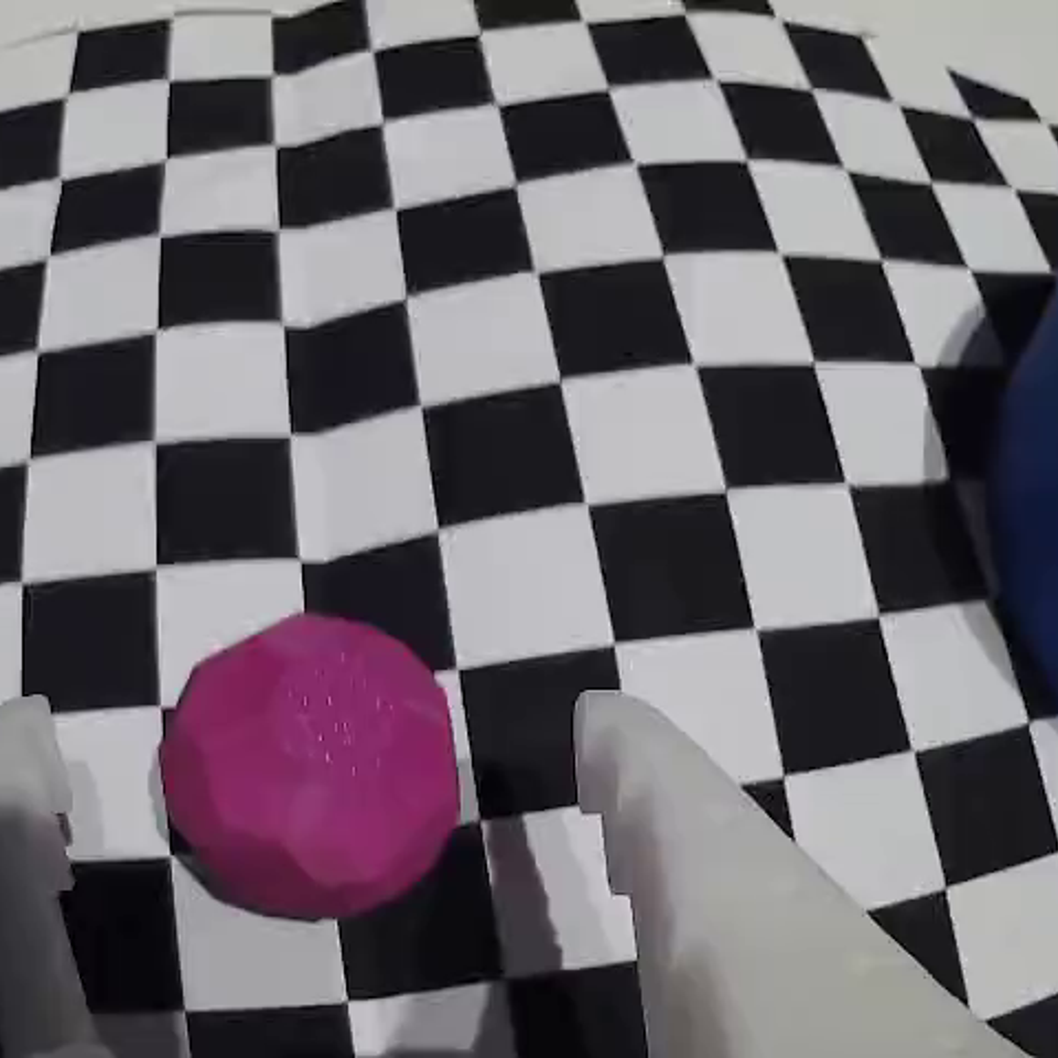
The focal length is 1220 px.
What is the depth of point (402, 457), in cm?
17.1
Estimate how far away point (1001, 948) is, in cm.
13.9
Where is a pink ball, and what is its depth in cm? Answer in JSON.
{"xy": [309, 776], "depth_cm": 11.9}
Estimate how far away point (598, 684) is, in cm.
15.3
